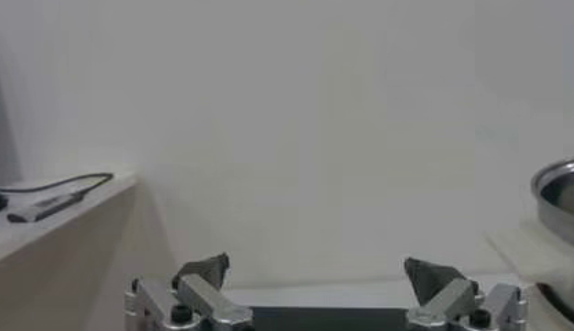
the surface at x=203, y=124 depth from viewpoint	70.2 centimeters
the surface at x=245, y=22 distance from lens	66.6 centimeters
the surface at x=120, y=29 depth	69.3 centimeters
